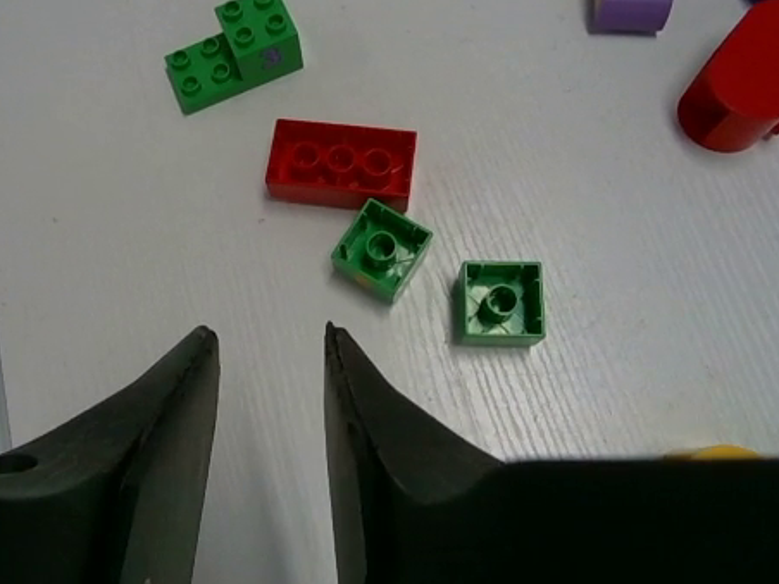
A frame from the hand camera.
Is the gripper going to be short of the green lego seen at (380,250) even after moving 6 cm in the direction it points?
yes
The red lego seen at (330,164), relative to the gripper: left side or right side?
right
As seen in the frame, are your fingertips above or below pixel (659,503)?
above
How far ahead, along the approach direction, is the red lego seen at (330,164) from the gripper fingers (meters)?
0.144
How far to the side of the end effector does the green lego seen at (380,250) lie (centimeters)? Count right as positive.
4.1
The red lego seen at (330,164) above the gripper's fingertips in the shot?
yes
